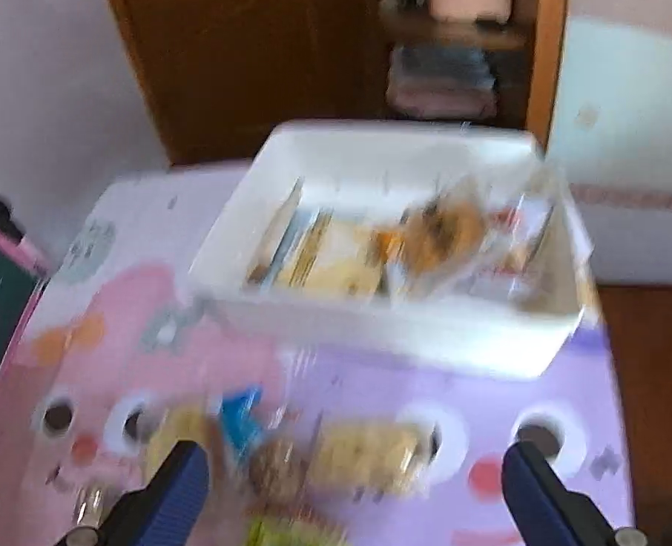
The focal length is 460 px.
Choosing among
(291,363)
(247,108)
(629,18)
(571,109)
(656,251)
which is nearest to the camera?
(291,363)

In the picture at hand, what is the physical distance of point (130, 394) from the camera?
1.315 ft

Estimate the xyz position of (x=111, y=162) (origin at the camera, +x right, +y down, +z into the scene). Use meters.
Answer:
(-0.780, -0.403, 1.418)

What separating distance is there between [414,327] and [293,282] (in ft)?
0.43

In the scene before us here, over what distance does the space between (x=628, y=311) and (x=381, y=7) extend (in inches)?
42.83

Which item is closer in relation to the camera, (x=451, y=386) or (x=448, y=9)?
(x=451, y=386)

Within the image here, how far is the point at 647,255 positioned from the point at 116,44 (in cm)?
187.2

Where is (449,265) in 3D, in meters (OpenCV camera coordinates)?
(0.094, -0.007, 0.371)

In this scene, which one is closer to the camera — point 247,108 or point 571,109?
point 571,109

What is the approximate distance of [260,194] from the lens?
1.579 ft

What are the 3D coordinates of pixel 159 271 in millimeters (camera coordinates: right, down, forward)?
(-209, -6, 509)

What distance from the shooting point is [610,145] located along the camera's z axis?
870 mm

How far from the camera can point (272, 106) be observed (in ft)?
5.10

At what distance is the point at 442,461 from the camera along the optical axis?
319 millimetres

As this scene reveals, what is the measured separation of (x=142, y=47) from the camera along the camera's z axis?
141.6cm

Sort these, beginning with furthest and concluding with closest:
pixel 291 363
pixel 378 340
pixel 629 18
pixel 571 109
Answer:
pixel 571 109
pixel 629 18
pixel 291 363
pixel 378 340

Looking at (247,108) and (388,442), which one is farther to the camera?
(247,108)

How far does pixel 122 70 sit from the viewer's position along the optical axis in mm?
1412

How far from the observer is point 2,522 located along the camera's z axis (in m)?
0.32

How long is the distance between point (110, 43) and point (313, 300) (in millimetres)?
1511

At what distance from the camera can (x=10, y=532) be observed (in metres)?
0.31

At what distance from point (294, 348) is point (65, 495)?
0.877ft

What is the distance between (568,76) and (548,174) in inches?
20.20
